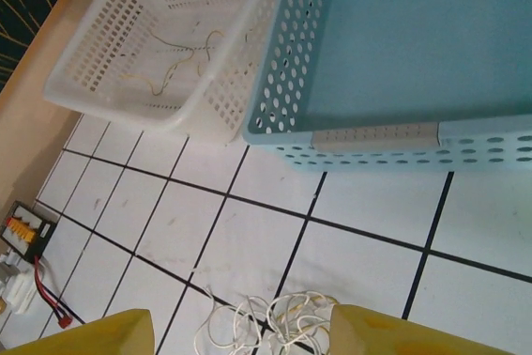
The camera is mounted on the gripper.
Q1. Gripper-to-blue basket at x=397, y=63 alignment offset, please.
1: 149 millimetres left, 25 millimetres up 2: 149 millimetres right, 25 millimetres down 3: 149 millimetres right, 25 millimetres up 4: 149 millimetres left, 25 millimetres down
A1. 3: 149 millimetres right, 25 millimetres up

Q2. Robot, how far forward along the approach axis is the blue basket from your fingertips?
1: 288 millimetres 2: 578 millimetres 3: 408 millimetres
A2. 1: 288 millimetres

